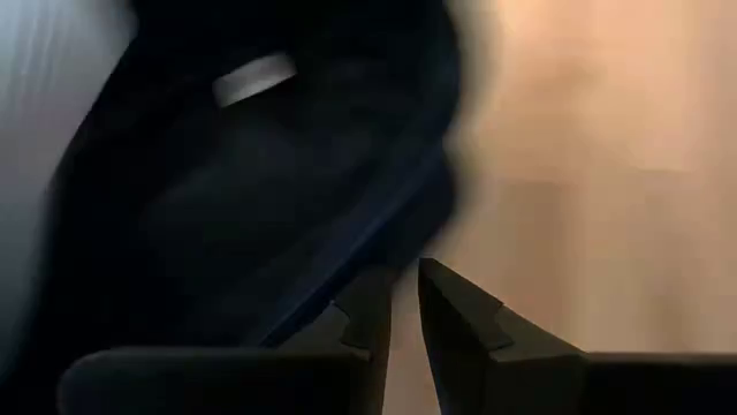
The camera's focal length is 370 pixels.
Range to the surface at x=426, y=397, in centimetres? 15.5 cm.
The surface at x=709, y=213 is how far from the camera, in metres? 0.165 m.
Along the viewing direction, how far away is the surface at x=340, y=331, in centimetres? 6.3 cm.
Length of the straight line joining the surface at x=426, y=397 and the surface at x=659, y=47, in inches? 8.9 in.
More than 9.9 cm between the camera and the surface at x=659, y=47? Yep.
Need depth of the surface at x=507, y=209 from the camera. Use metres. 0.185 m.
